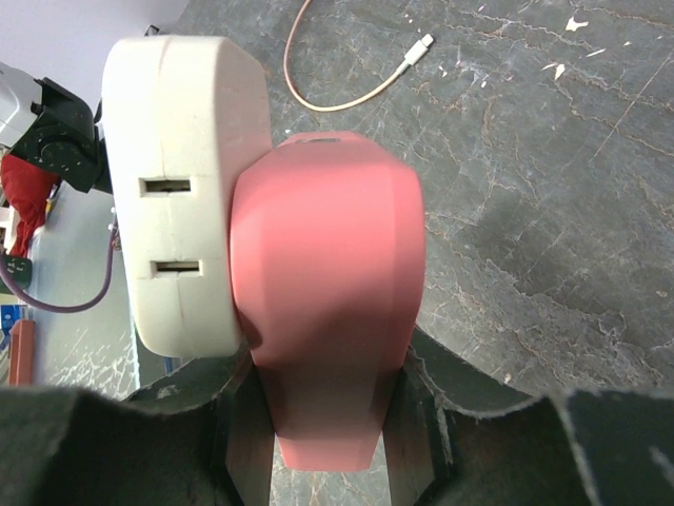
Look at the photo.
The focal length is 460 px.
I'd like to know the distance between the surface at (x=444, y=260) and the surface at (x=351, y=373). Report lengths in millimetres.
~181 millimetres

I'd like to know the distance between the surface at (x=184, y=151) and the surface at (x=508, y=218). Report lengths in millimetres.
~202 millimetres

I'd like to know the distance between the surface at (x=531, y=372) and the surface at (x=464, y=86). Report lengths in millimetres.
~167 millimetres

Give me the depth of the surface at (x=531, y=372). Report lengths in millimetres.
About 211 millimetres.

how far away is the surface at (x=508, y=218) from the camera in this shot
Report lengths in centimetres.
I'd estimate 23.6 centimetres.

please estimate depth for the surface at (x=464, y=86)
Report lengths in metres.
About 0.273 metres.

